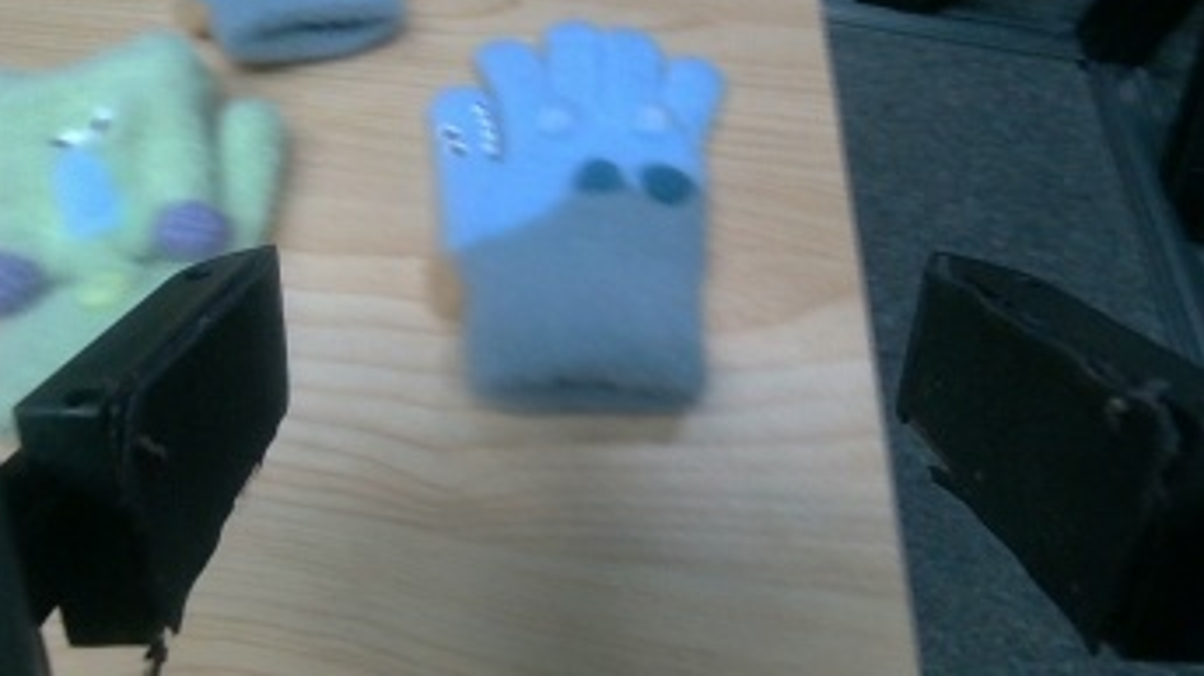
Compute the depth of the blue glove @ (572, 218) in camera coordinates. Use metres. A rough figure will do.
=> 0.20
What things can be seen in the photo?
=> A blue and grey glove, a green glove with purple spots, part of another grey-blue item, a wooden surface and black gripper jaws.
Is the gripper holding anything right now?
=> No, it's empty.
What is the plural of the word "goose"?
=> Geese
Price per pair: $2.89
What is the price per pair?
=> $2.89
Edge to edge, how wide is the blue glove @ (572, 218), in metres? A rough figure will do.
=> 0.07
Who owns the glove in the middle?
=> The photo can't tell me that.
